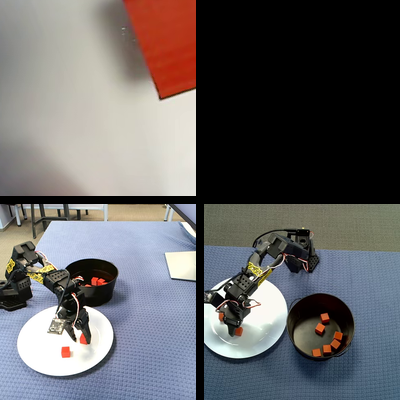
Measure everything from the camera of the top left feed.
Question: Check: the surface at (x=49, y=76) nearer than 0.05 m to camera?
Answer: no

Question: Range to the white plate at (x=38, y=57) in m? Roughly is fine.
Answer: Somewhere near 0.10 m.

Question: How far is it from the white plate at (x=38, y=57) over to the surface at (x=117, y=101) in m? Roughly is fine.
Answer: It comes to 0.02 m.

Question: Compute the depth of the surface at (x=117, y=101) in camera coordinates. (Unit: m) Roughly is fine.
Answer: I'd estimate 0.10 m.

